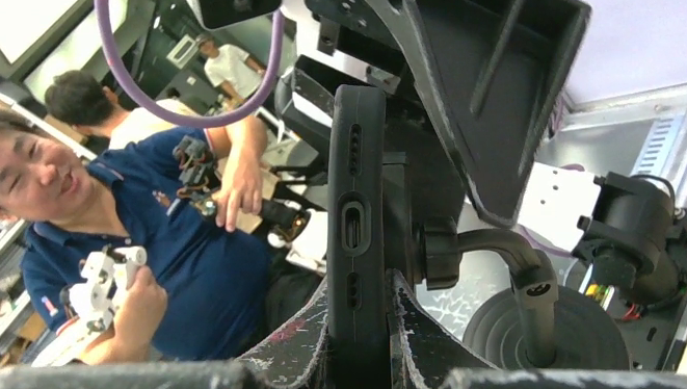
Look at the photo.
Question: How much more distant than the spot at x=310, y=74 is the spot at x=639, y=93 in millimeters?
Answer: Looks like 415 mm.

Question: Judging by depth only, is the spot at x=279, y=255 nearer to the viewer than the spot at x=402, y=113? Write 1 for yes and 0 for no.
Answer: 0

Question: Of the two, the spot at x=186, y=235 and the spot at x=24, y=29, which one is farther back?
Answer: The spot at x=24, y=29 is the more distant one.

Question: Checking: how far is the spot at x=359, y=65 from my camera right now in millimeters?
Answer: That's 223 mm.

